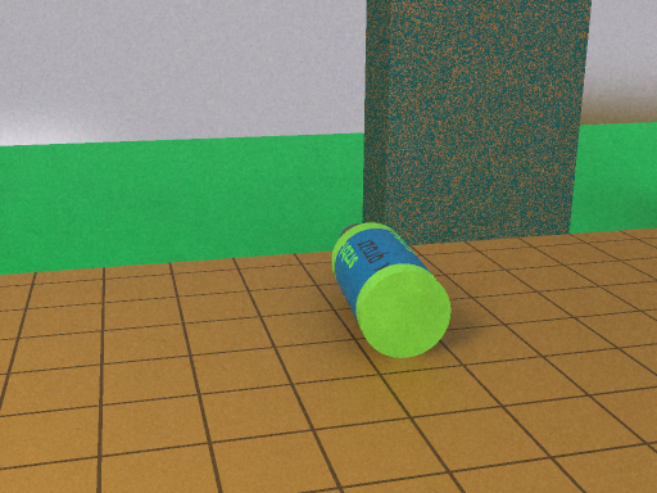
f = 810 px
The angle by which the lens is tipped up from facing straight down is 73°.
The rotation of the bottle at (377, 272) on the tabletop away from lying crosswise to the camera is 81°.
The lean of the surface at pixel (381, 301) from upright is 0°.
